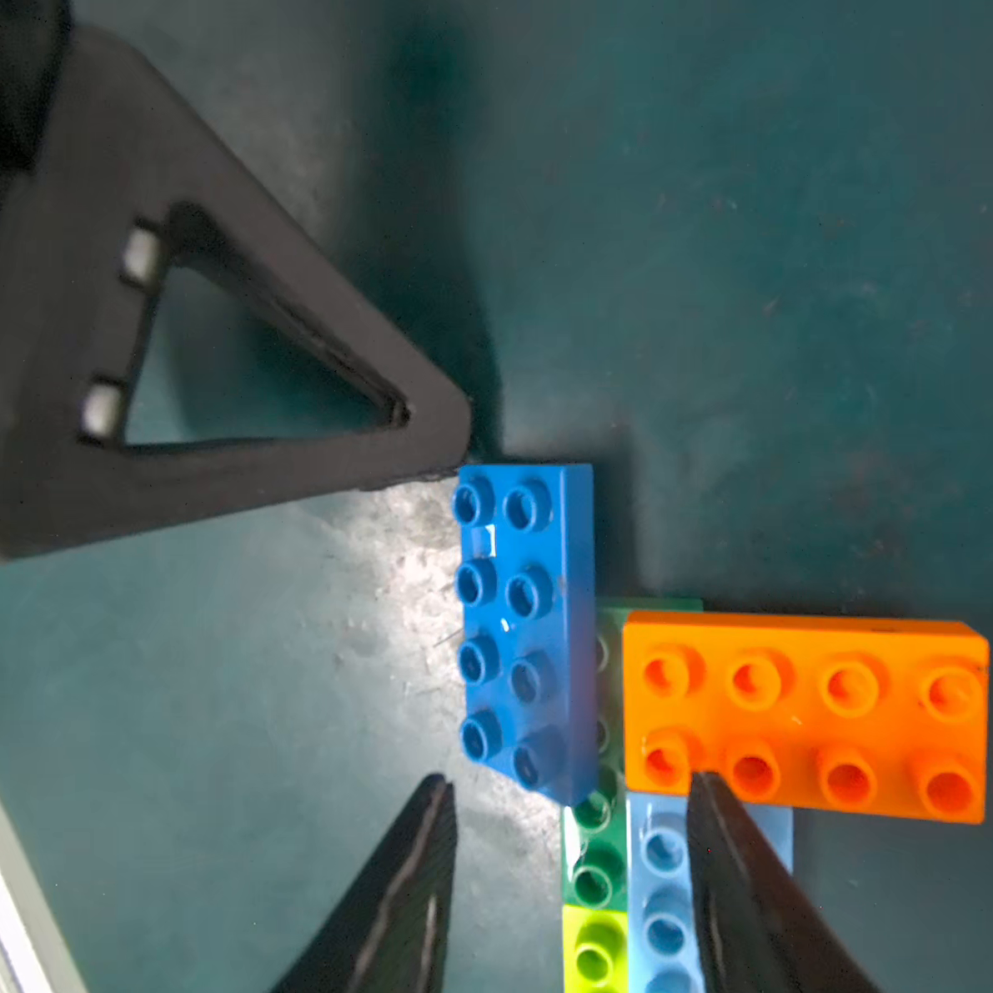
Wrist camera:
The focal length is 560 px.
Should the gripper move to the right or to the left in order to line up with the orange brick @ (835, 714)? right
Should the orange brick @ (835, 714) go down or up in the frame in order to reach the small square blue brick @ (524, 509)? up
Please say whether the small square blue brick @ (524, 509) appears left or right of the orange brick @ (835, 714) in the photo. left
